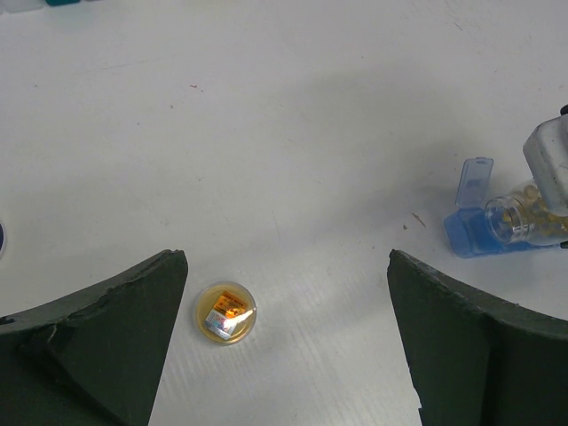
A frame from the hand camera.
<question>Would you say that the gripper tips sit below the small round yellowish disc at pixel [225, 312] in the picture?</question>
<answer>no</answer>
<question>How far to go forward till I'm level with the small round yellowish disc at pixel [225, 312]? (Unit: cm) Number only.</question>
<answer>0.9</answer>
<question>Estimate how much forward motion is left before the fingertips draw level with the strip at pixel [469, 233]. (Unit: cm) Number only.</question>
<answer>8.6</answer>
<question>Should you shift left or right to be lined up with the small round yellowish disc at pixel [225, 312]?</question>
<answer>left</answer>
